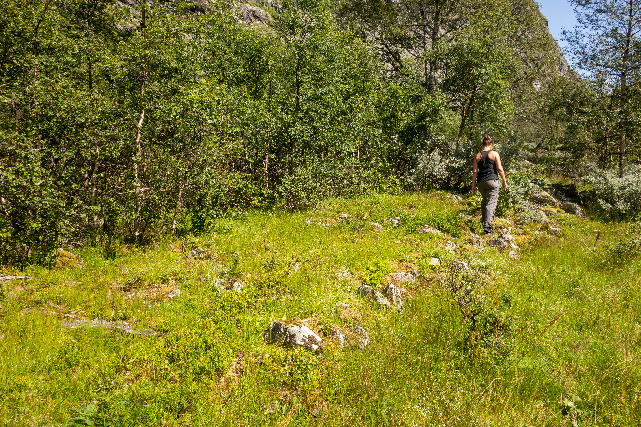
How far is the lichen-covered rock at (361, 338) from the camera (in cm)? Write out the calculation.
Edge pixels: (356, 325), (366, 347)
Physical span ≈ 32.2 cm
Span in pixels = √((366 - 356)² + (347 - 325)²) = 24 px
Focal length ≈ 260 px
Depth = focal length × physical span / span in pixels = 260 × 32.2 / 24 = 348.8 cm
